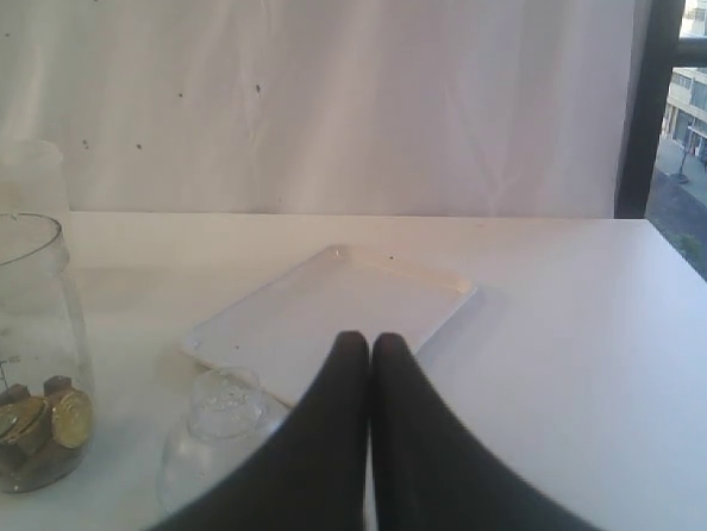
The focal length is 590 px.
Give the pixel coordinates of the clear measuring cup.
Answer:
(24,332)

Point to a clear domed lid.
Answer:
(220, 432)

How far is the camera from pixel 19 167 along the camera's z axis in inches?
21.75

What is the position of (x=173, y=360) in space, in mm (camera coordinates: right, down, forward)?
(-146, 76, 484)

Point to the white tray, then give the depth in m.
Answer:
(339, 303), 0.557 m

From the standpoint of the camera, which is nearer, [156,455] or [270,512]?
[270,512]

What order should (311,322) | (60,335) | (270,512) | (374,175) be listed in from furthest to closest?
(374,175)
(311,322)
(60,335)
(270,512)

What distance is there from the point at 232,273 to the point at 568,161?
1.364 feet

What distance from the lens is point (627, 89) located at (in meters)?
0.667

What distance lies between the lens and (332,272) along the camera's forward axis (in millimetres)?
616

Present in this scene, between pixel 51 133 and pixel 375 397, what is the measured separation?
0.782 m

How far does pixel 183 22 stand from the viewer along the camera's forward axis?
67.0 cm

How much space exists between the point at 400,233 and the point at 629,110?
307 millimetres

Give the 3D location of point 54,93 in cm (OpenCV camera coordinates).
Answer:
(-36.9, -21.2, 72.5)

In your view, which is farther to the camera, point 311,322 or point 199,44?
point 199,44

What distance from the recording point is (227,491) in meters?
0.067

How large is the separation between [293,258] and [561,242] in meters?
0.305

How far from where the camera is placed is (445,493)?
2.62 inches

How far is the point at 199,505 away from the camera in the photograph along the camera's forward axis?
2.51 inches

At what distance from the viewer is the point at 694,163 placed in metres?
2.473
